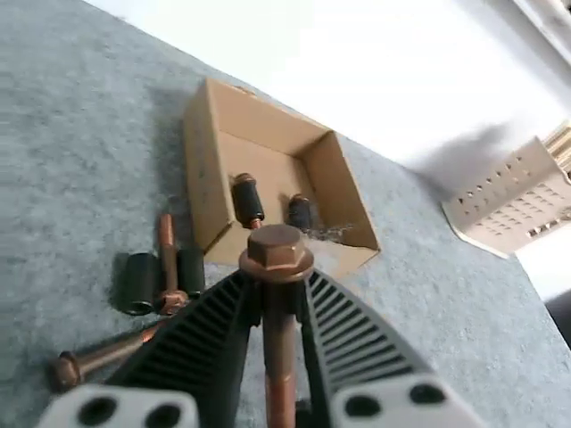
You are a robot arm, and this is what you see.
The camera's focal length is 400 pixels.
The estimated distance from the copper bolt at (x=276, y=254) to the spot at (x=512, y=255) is 710 mm.
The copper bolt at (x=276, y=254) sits 112 mm from the camera.
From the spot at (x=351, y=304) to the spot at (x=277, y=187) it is 292 mm.
